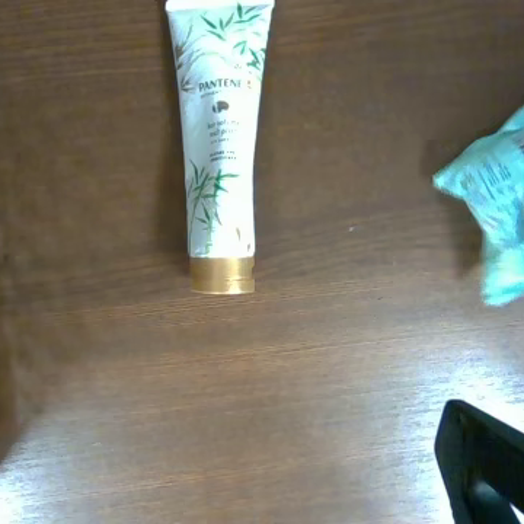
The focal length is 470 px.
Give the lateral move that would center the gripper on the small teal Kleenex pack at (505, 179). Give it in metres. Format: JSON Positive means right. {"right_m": 0.213}
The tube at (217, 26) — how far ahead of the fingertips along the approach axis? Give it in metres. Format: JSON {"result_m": 0.301}
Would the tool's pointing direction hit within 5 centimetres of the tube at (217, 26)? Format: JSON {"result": false}
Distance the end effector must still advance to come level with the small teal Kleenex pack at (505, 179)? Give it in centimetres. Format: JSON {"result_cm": 25.8}
